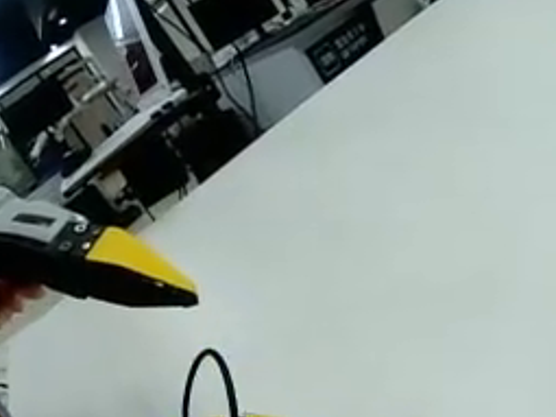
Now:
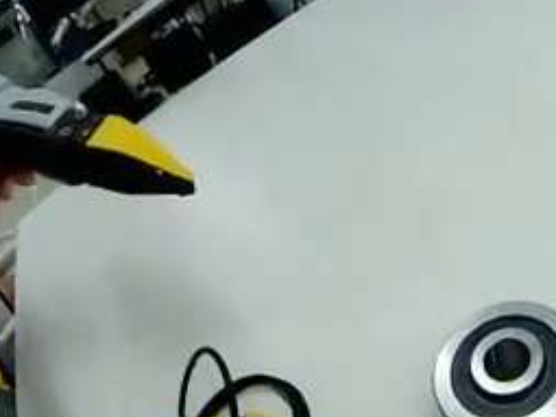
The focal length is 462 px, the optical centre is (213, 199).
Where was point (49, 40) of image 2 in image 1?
[28, 153]
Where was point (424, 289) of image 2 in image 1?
[341, 408]
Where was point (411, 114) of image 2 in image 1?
[344, 251]
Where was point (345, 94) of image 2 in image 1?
[292, 231]
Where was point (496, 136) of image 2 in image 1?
[412, 268]
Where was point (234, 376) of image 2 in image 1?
out of view
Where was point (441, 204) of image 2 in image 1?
[361, 335]
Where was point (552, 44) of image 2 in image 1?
[473, 168]
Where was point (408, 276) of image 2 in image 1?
[330, 398]
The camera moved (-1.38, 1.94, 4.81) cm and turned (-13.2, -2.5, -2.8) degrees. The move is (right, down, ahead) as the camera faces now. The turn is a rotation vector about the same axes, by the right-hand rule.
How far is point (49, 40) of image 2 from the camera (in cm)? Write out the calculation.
Match in image 1: (28, 153)
Lens distortion: too large to triangulate
Depth ≈ 327.6 cm
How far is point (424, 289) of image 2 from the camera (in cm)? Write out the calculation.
Match in image 1: (341, 408)
Lens distortion: too large to triangulate
Depth ≈ 15.2 cm
